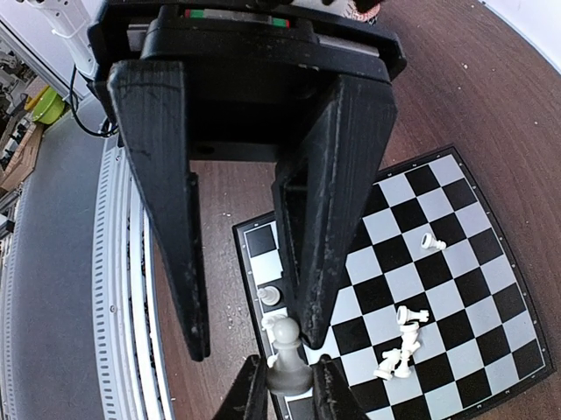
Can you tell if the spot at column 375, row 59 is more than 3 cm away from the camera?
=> yes
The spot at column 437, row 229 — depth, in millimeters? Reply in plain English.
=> The spot at column 437, row 229 appears at a camera distance of 275 mm.
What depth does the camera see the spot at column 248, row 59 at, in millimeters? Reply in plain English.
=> Along the camera's viewing axis, the spot at column 248, row 59 is 66 mm out.
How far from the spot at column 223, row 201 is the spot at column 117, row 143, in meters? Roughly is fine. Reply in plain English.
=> The 3D distance between the spot at column 117, row 143 and the spot at column 223, row 201 comes to 0.30 m.
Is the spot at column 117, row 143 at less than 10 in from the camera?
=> no
